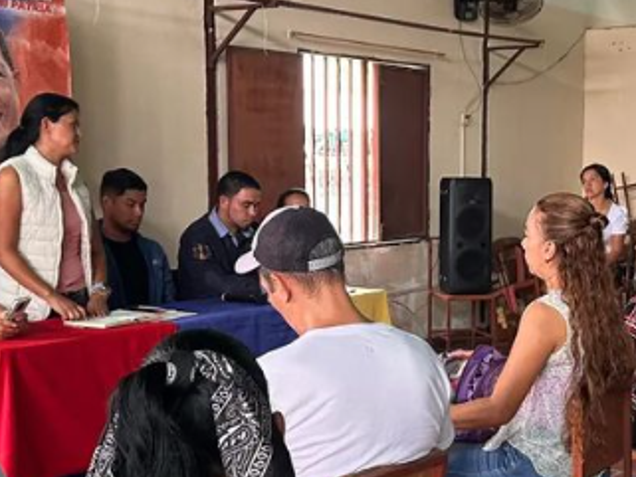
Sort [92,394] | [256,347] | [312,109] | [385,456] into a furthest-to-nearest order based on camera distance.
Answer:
[312,109] > [256,347] > [92,394] > [385,456]

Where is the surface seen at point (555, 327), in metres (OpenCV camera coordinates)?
(0.58, 0.22, 2.65)

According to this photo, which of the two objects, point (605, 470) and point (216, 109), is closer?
point (605, 470)

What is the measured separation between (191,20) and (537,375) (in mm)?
3782

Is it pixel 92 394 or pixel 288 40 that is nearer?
pixel 92 394

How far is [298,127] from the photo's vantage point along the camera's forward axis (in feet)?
21.7

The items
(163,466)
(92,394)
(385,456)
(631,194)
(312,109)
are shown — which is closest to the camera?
(163,466)

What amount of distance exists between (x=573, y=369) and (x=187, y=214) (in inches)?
144

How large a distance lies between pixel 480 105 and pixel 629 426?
566cm

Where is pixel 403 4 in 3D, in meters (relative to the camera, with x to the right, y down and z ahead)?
(0.57, -1.53, 7.39)

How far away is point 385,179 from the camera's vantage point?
7452mm

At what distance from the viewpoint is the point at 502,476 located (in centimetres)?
269

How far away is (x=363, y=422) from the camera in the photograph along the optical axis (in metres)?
2.11

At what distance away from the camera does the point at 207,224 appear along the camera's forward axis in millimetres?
5326

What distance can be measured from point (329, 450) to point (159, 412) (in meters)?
0.96

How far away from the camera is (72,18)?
5.38 meters

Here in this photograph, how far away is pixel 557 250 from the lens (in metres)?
2.69

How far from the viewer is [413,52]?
7507mm

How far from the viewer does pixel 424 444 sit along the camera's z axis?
219 centimetres

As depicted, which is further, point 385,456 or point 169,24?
point 169,24

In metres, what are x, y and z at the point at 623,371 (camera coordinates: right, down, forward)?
(0.75, 0.32, 2.64)

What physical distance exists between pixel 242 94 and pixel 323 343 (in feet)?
13.9

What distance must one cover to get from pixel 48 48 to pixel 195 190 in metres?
1.23
